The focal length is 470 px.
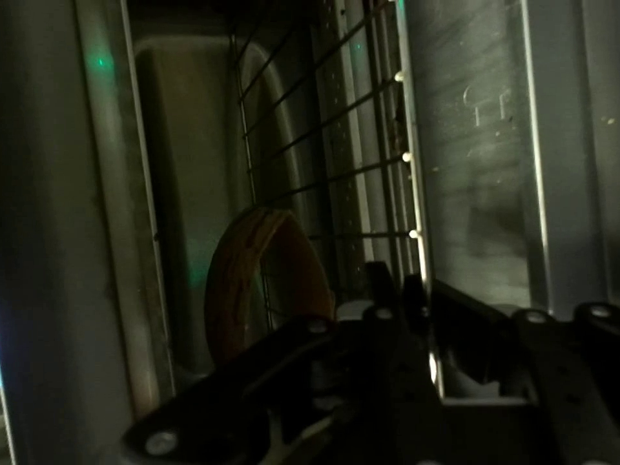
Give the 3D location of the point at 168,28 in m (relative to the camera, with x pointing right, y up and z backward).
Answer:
(-0.095, 0.138, -0.322)

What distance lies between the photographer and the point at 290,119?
33.4cm

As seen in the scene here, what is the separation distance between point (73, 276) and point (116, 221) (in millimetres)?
18

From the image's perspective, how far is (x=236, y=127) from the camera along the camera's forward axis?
1.180ft

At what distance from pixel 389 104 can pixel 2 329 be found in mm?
207

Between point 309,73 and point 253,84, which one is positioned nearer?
point 309,73

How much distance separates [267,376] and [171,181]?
10.31 inches

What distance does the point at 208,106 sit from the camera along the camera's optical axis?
0.347 metres

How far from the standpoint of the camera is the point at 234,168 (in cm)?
36.3

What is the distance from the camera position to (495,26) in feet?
0.652

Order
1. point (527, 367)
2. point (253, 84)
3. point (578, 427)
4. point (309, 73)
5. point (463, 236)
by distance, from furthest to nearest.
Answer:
point (253, 84)
point (309, 73)
point (463, 236)
point (527, 367)
point (578, 427)

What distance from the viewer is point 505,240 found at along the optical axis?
20.8 cm

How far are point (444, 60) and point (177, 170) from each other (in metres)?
0.198

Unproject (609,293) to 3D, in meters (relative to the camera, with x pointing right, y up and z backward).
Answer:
(0.105, -0.021, -0.165)

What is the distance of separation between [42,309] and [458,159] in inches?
7.32

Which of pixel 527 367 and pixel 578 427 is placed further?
pixel 527 367

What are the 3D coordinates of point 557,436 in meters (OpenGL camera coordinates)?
(0.039, -0.032, -0.074)

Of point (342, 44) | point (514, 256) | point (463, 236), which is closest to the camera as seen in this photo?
point (514, 256)

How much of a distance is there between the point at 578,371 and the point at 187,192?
29.2cm

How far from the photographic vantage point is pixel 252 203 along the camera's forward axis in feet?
1.215

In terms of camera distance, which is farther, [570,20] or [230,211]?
[230,211]

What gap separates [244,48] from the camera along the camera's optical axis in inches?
13.43

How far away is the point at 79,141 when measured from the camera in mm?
120
